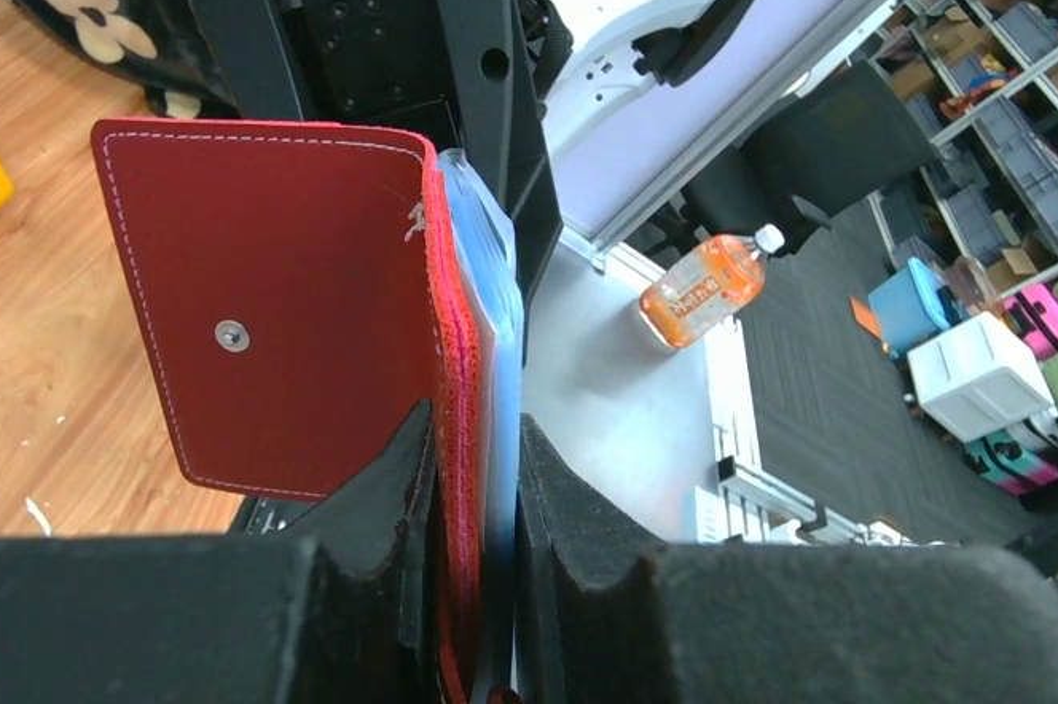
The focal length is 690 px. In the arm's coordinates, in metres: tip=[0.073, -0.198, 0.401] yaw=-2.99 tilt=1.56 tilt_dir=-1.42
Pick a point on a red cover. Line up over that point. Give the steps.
Red cover: pixel (282, 233)
Where the gripper would land: below the picture
Error right in the picture ≈ -0.051 m
Error up in the picture ≈ 0.026 m
Picture right, in the arm's axes = (cos(yaw), sin(yaw)) = (cos(-2.99), sin(-2.99)) = (-0.989, -0.151)
Picture up, in the arm's axes = (-sin(yaw), cos(yaw)) = (0.151, -0.989)
Move = error right × picture right + error up × picture up = -0.051 × (-0.989, -0.151) + 0.026 × (0.151, -0.989) = (0.054, -0.018) m
Target = tip + move = (0.073, -0.198) + (0.054, -0.018) = (0.127, -0.216) m
Length of the move = √(0.054² + (-0.018)²) = 0.057 m
Lined up to begin with (within 0.02 m)? 0.057 ≥ 0.02, so no
